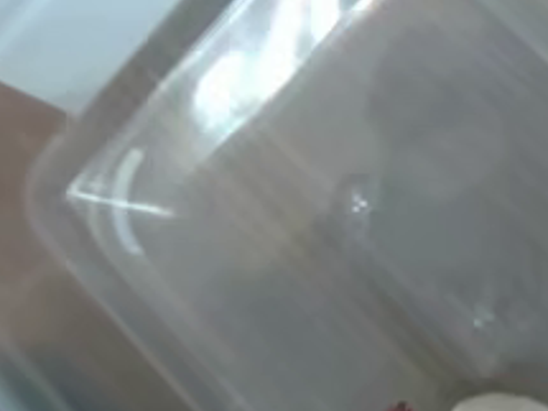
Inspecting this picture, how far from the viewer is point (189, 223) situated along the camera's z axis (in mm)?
329

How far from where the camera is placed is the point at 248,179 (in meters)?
0.32

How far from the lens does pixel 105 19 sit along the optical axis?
0.35 m

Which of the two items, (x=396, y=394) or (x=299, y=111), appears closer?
(x=396, y=394)

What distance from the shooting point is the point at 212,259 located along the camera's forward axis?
323 millimetres

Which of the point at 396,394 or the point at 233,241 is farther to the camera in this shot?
the point at 233,241

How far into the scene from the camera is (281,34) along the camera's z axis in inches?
12.87

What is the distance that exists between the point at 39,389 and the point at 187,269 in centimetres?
7.4

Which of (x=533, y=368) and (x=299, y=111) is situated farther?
(x=299, y=111)

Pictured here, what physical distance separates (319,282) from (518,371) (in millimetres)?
79

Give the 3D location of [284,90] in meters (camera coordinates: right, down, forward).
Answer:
(0.005, -0.043, 0.323)

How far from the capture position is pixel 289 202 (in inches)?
12.41

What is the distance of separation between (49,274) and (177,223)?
55 mm

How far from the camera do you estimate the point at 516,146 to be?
287 millimetres

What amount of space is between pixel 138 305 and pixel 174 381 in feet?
0.11

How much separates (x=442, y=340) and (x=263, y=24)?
13.8 centimetres

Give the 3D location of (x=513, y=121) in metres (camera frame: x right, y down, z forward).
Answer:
(0.085, -0.031, 0.289)

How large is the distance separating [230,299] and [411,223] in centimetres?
7.4

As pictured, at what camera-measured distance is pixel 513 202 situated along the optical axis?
284mm

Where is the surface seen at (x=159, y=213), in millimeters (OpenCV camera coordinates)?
(-41, 3, 334)

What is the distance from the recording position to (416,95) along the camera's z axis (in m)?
0.30
